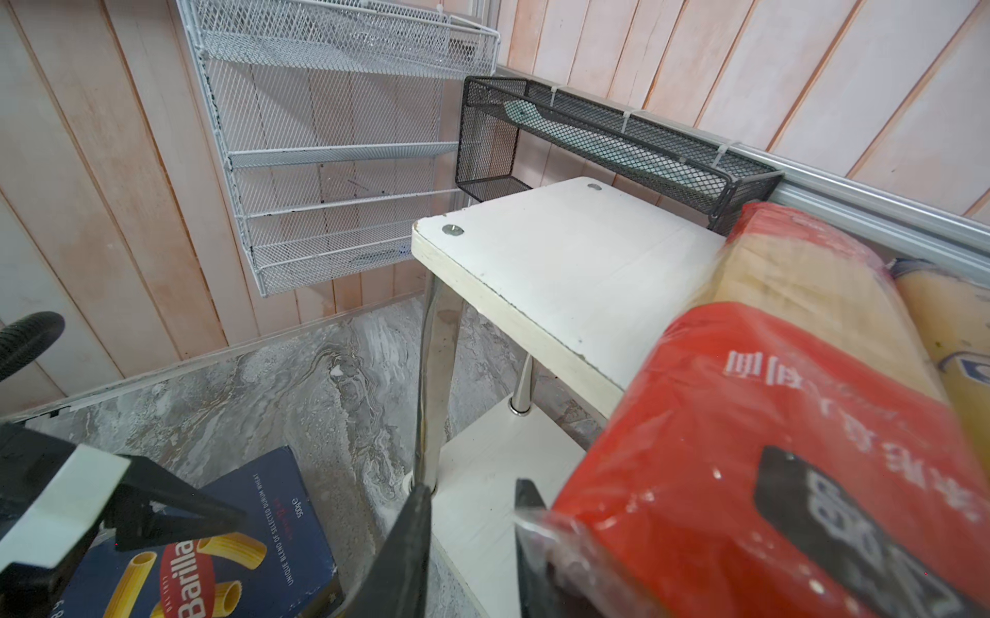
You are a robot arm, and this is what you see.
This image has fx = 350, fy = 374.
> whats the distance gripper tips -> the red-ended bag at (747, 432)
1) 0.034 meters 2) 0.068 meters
2) 0.068 meters
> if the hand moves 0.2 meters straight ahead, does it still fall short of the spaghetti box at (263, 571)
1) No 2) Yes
1) No
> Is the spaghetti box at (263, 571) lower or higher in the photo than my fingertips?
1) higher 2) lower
2) lower
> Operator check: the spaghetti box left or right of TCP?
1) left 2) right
1) left
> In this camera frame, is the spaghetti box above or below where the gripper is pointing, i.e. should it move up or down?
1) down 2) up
1) down
